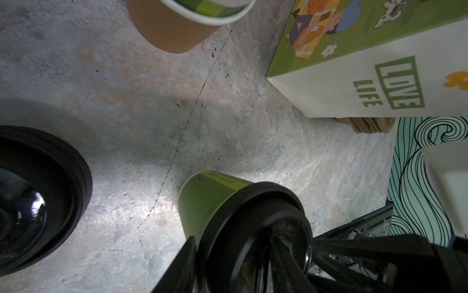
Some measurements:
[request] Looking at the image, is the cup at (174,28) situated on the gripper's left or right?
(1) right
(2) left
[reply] 2
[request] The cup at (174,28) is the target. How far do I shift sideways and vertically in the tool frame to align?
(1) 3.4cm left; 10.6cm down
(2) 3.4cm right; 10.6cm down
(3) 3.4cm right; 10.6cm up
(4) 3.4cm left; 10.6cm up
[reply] 4
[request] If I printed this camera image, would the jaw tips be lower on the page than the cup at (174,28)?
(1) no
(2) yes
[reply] 2
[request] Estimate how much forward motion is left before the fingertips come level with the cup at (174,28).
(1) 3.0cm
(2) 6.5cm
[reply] 2
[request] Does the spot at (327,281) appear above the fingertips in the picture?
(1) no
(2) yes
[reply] 1
